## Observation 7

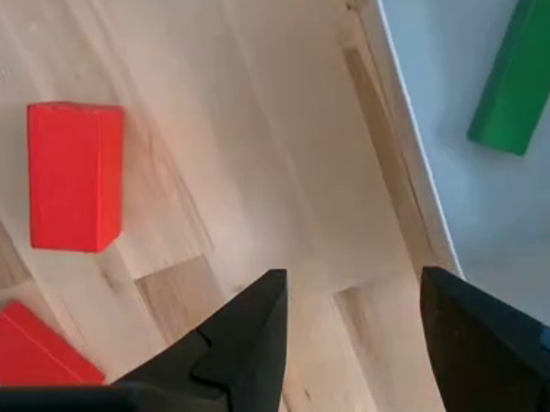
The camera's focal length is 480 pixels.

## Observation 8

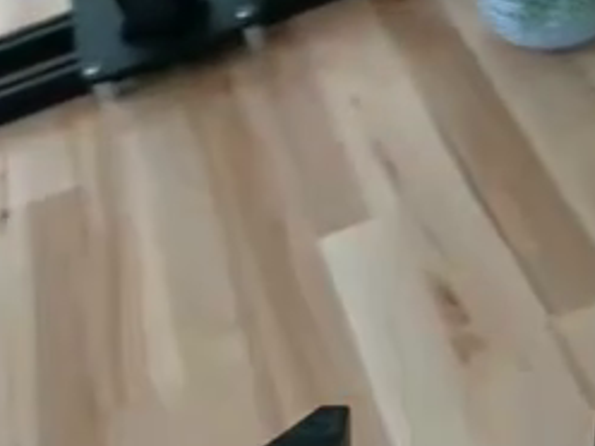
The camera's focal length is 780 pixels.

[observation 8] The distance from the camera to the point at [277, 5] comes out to 0.557 m.
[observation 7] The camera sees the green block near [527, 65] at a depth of 0.201 m.
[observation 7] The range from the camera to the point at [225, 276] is 0.244 m.
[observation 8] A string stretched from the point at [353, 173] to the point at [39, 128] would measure 0.236 m.
